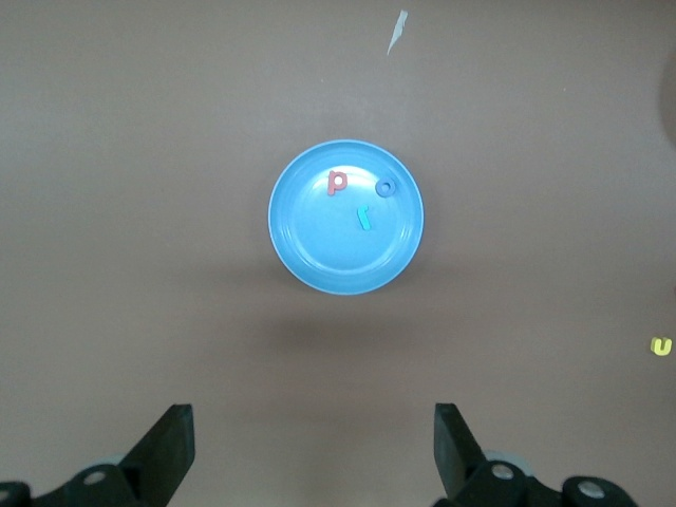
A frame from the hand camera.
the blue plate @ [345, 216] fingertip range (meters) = 0.396
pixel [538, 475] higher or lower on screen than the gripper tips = lower
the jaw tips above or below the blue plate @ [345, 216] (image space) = below
